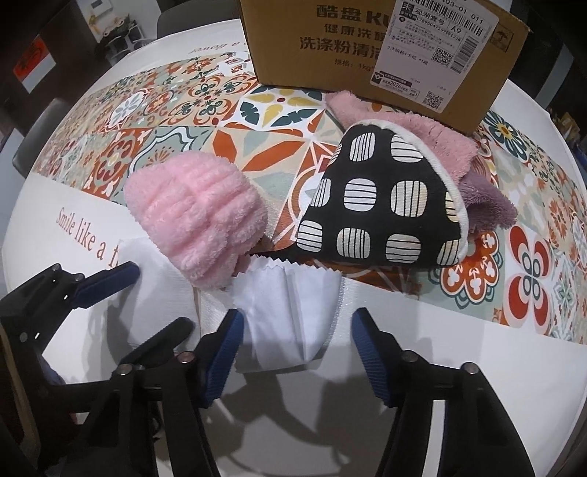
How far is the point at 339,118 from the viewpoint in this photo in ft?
0.506

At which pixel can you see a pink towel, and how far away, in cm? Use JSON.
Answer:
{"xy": [422, 128], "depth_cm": 9.7}

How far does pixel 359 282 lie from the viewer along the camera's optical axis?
129 mm

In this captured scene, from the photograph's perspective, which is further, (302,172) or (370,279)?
(302,172)

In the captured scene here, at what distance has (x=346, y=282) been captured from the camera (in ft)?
0.423

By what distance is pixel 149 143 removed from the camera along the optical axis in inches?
7.18

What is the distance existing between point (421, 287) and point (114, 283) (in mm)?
202

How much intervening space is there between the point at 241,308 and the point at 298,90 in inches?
8.17

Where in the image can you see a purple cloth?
[492,206]

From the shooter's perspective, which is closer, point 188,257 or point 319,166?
point 188,257

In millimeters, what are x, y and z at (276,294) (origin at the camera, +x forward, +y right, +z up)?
(107, -10, -20)

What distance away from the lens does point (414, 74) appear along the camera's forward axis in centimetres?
12.5

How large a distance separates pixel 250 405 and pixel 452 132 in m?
0.198

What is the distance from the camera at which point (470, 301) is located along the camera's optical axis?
0.118m

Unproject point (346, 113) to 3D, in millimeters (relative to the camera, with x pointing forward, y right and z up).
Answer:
(144, 38, 105)

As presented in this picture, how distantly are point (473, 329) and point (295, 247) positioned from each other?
0.440 ft

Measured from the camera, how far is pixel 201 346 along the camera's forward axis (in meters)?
0.081

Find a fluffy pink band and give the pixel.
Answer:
(198,217)

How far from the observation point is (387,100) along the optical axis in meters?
0.164

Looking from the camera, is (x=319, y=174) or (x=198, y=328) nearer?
(x=198, y=328)
